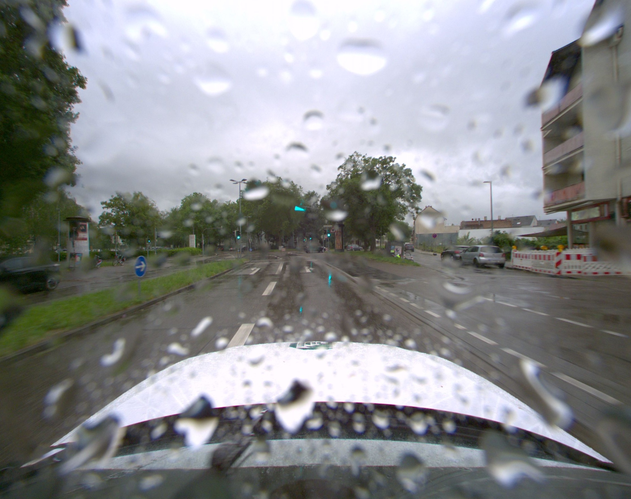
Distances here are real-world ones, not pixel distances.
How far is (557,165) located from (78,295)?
1026 inches

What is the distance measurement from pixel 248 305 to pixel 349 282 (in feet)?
15.5

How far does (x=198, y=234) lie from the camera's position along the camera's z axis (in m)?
63.5

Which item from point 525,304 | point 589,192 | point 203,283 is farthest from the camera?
point 589,192

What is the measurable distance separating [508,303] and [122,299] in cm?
944

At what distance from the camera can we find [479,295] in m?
7.15

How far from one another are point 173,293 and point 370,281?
7142 millimetres

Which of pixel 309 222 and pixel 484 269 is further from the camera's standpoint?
pixel 309 222

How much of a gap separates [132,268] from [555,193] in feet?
78.5

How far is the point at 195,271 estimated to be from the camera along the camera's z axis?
1400 cm

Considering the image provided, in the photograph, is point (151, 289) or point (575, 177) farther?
point (575, 177)

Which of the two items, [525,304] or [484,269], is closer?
[525,304]

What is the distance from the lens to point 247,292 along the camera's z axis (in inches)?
341

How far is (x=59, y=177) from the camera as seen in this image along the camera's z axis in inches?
575

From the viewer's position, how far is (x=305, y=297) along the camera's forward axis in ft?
25.0

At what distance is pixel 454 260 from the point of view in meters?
22.4

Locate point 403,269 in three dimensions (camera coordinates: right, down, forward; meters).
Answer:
(4.85, 1.06, 14.71)

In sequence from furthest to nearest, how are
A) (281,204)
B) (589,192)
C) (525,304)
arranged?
1. (281,204)
2. (589,192)
3. (525,304)

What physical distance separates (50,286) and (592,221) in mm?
29656

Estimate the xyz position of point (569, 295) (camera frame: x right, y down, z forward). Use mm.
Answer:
(6636, 1172, 7135)

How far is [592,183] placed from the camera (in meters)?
14.6

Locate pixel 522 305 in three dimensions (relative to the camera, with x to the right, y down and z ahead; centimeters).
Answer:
(457, 122, 601)

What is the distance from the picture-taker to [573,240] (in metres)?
19.5
